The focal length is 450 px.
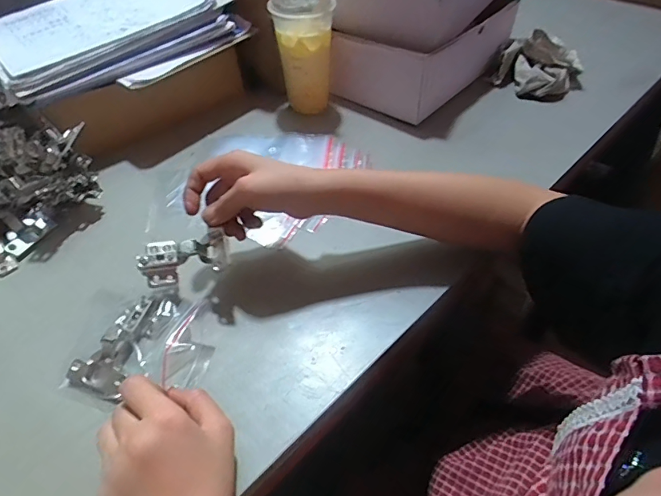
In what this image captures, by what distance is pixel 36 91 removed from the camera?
0.54 meters

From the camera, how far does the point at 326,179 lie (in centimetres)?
42.2

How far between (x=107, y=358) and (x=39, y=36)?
1.584 feet

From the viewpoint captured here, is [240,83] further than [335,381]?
Yes

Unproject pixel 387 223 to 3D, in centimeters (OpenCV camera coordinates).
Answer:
(5.9, -2.6, 46.6)

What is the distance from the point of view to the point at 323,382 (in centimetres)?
40.5

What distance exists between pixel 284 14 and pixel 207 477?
557mm

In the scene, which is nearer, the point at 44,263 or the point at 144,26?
the point at 44,263

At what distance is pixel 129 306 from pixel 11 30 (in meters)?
0.47

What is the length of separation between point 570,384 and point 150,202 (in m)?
0.59

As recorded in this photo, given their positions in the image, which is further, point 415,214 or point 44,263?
point 44,263

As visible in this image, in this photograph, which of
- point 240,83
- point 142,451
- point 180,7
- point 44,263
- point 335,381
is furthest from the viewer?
point 240,83

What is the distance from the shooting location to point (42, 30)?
24.80 inches

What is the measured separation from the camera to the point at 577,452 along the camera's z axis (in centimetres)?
27.4

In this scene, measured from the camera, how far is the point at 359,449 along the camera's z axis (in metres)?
0.66

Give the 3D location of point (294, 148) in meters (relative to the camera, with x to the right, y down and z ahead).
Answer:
(-0.051, -0.141, 0.634)

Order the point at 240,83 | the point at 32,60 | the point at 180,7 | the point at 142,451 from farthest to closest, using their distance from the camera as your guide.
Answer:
the point at 240,83, the point at 180,7, the point at 32,60, the point at 142,451

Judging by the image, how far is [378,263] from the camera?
0.51m

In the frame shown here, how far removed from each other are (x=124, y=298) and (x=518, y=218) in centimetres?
40.7

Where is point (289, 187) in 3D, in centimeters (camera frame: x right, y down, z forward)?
(-3.8, -5.7, 41.9)

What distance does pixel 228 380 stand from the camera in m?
0.41

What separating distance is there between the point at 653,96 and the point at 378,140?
17.50 inches

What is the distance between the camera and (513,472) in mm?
447
